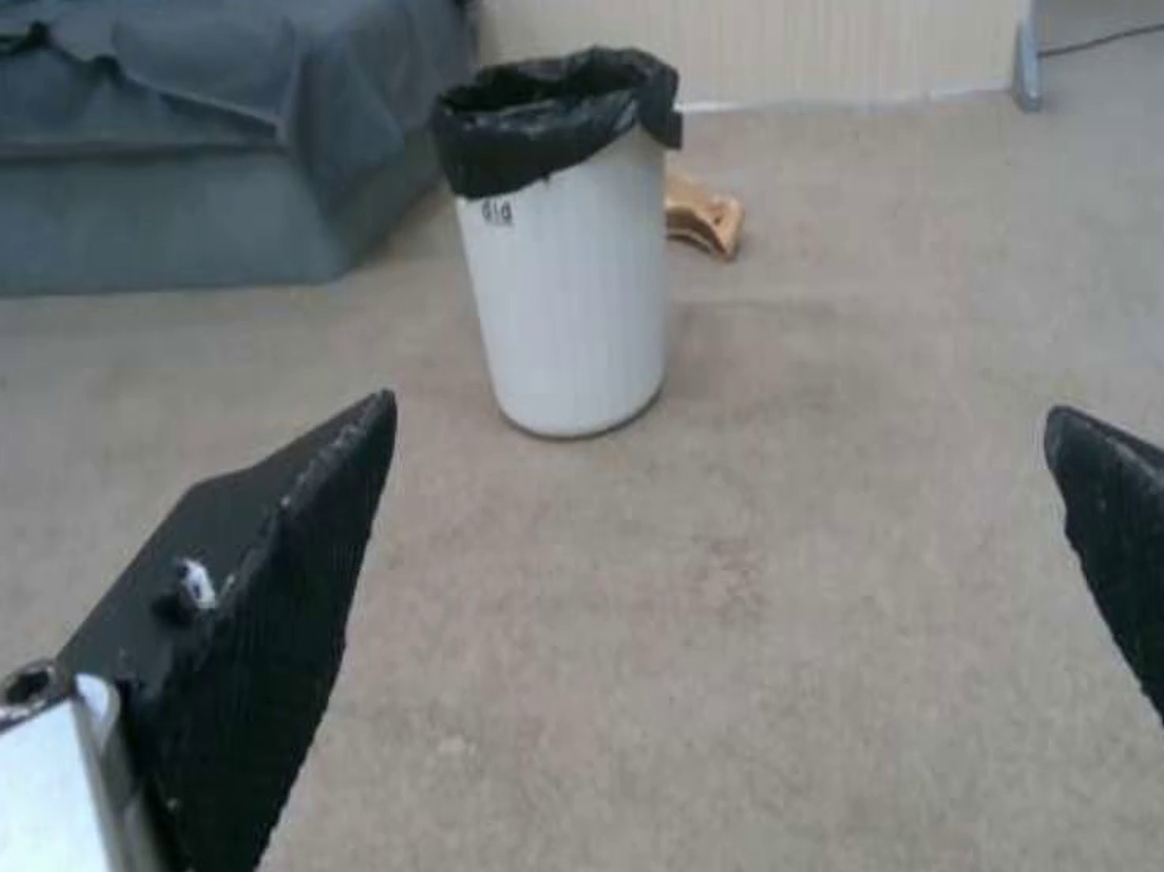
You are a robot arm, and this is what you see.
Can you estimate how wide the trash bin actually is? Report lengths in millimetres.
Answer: 195
